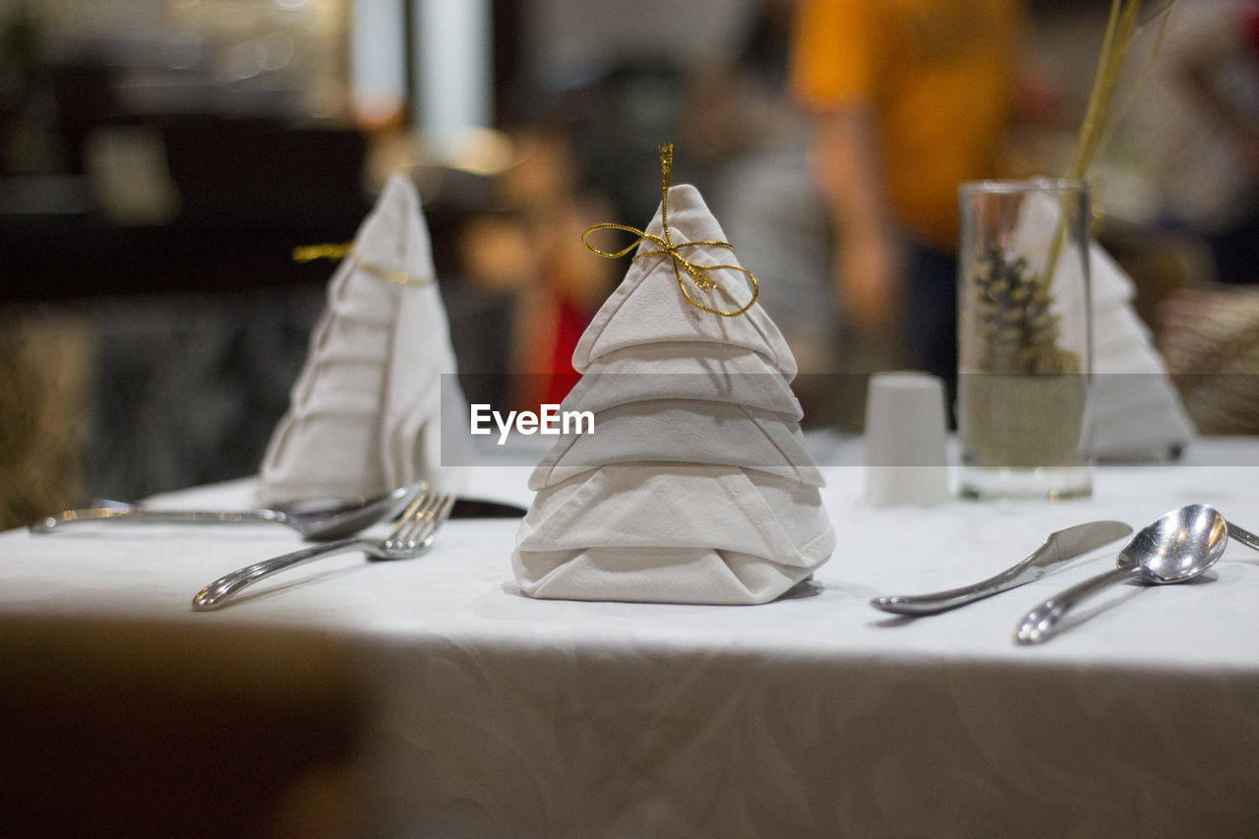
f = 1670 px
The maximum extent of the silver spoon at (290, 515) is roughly 20.5 cm.
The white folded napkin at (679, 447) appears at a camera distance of 70.8 cm.
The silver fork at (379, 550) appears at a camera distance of 78.3 cm.
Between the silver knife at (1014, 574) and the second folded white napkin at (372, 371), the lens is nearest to the silver knife.
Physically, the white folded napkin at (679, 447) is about 17.5 cm in length.
